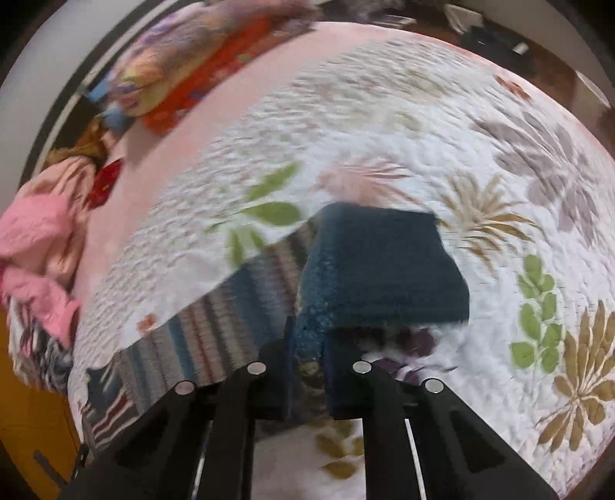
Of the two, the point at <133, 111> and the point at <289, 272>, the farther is the point at <133, 111>.
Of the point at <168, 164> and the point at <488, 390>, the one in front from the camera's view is the point at <488, 390>.
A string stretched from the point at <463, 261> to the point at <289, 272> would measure 5.2 in.
